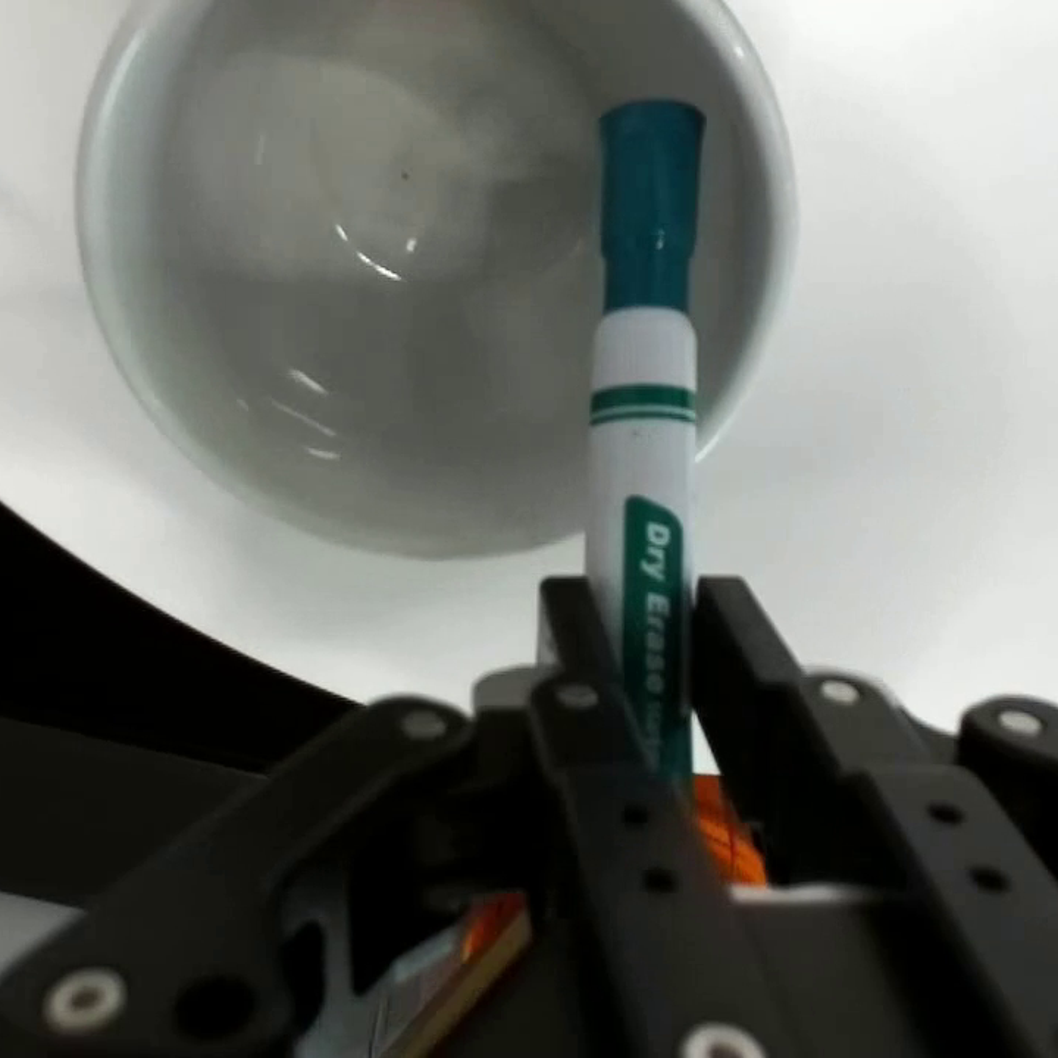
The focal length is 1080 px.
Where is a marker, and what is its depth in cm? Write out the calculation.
Position in the image: (642, 443)
Endpoints: (590, 440), (696, 442)
Size in pixels = sqrt((696 - 590)**2 + (442 - 440)**2) = 106 px
Actual size ~ 1.7 cm
Distance = focal length * actual size / size in pixels = 1080 * 1.7 / 106 = 17.3 cm
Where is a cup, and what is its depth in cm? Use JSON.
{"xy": [341, 159], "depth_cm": 25.4}
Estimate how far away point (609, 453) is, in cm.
17.1
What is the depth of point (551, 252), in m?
0.262
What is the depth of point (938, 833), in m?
0.095
